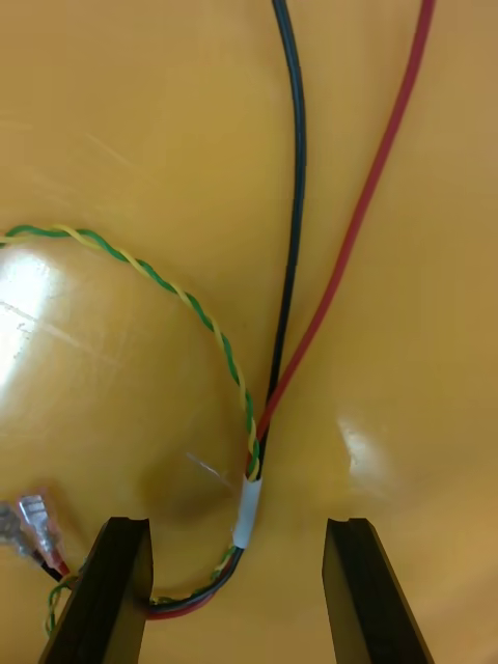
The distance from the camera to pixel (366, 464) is 10.2 centimetres.
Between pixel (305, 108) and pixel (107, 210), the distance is 3.9 centimetres.
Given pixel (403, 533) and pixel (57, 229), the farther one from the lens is pixel (403, 533).
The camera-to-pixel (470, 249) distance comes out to 8.0 centimetres.
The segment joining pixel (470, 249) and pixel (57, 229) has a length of 7.9 centimetres.
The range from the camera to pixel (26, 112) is 6.8 centimetres.
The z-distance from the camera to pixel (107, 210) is 7.5 centimetres.
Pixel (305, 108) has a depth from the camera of 6.8 centimetres.
